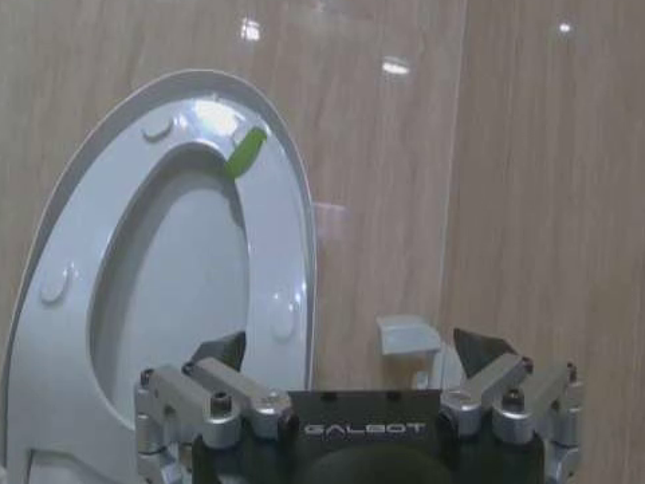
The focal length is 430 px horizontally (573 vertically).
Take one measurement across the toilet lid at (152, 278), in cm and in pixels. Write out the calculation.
Real size ≈ 37.5 cm
Edge pixels: (24, 274), (315, 285)
Size in pixels = √((315 - 24)² + (285 - 274)²) = 291 px
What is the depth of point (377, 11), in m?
0.956
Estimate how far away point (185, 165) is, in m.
0.648
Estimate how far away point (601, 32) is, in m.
0.537
